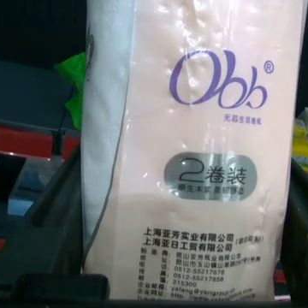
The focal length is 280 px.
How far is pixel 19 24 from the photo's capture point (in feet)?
1.647

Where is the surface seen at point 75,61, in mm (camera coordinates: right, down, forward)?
(-90, -107, 323)

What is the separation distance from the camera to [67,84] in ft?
1.488

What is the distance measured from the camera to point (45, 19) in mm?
506

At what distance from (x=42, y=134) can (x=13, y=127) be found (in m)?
0.037

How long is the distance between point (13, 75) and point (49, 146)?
0.501ft

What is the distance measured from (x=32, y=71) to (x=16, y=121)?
124 mm

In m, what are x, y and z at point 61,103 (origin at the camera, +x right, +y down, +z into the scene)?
(-0.139, -0.076, 0.421)

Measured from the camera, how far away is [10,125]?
365 mm

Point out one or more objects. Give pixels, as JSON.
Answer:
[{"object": "tall two-roll pack", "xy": [192, 146]}]

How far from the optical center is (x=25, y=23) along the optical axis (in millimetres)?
505

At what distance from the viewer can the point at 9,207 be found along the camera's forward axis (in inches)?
27.66

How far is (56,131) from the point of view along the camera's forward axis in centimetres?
37.9

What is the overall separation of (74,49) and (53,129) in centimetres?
20.6

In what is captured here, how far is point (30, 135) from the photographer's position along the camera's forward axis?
36.5 centimetres
